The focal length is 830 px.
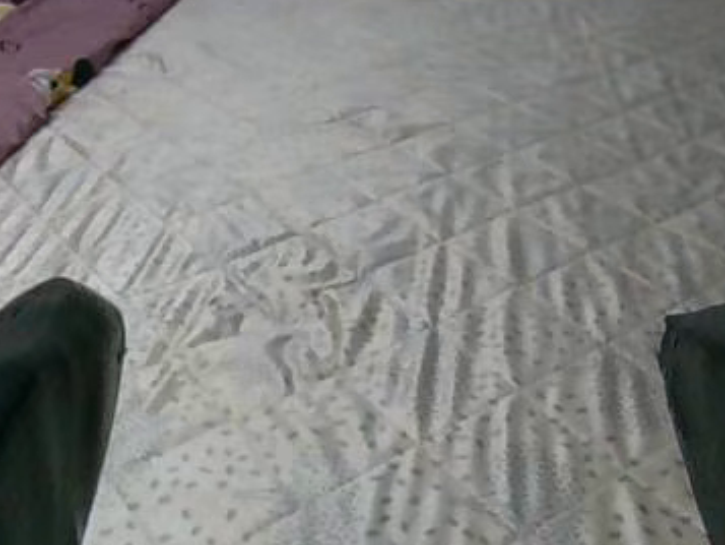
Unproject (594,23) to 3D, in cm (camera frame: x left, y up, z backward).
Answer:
(-35.5, 38.2, -129.3)

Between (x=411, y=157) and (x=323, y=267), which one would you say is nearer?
(x=323, y=267)

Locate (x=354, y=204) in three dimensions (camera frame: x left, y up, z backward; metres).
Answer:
(0.009, 0.071, -0.863)

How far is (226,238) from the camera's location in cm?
81.3

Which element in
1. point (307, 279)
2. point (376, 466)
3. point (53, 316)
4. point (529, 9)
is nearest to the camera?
point (53, 316)

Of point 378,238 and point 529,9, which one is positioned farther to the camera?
point 529,9

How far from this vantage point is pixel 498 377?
649 millimetres

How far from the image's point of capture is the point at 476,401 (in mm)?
626

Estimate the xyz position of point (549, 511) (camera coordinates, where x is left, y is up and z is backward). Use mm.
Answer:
(-122, -157, -544)

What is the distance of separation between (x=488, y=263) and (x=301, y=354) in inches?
8.27

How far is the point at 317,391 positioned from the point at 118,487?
0.538 ft

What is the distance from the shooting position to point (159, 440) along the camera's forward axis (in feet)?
1.963

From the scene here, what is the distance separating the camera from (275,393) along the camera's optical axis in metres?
0.637

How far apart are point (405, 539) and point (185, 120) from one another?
66.6 centimetres

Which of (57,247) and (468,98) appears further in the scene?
(468,98)

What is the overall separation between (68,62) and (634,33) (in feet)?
2.704

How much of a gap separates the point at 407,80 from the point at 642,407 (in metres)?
0.636

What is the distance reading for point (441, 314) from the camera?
0.714 m

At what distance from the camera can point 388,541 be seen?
52.5cm

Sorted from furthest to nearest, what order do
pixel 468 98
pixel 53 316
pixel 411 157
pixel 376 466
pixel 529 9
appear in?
pixel 529 9, pixel 468 98, pixel 411 157, pixel 376 466, pixel 53 316

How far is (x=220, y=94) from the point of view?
1097 mm

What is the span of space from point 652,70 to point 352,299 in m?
0.648

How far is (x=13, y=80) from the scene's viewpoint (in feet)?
3.508
